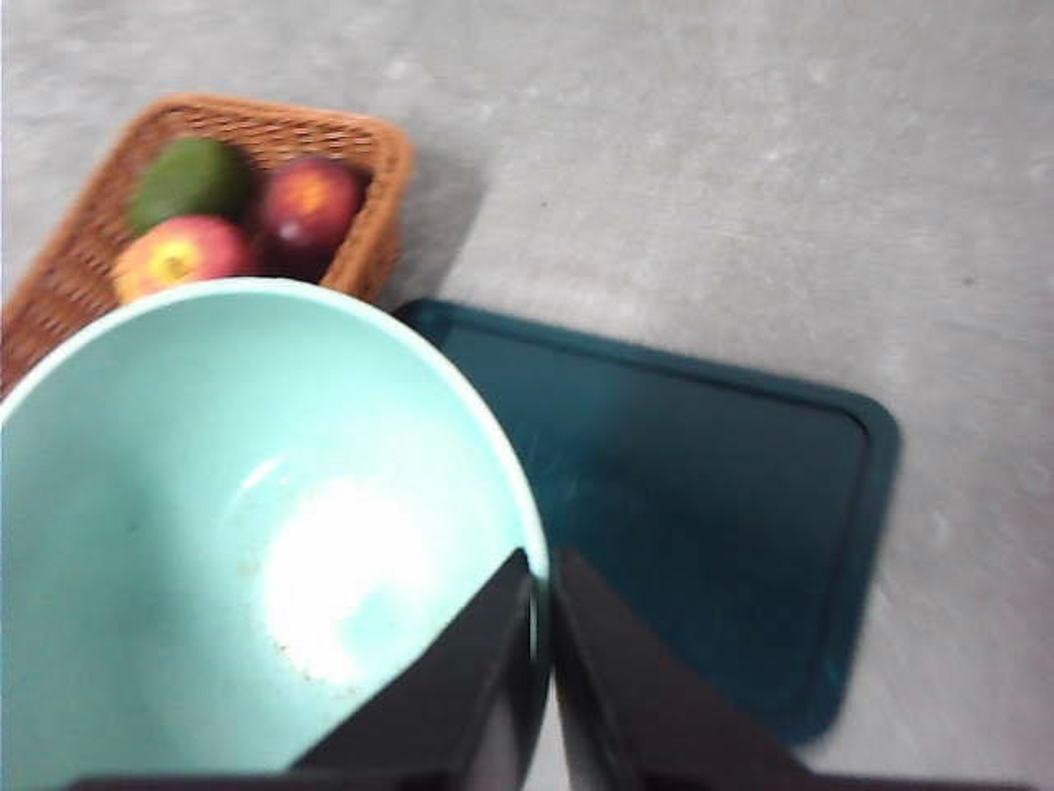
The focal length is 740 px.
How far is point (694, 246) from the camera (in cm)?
39.9
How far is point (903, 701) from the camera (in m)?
0.293
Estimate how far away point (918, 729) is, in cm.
28.8
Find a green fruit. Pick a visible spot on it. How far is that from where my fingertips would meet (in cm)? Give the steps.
Where the fingertips would meet: pixel (546, 571), depth ≈ 12.3 cm
Green fruit: pixel (191, 178), depth ≈ 40.3 cm
Forward = object depth - fingertip depth = 40.3 - 12.3 = 28.0 cm
Right of the fingertips ≈ -18.9 cm
Down from the fingertips ≈ -14.6 cm
Total distance = √(forward² + right² + down²) = √(28.0² + (-18.9)² + (-14.6)²) = 36.8 cm
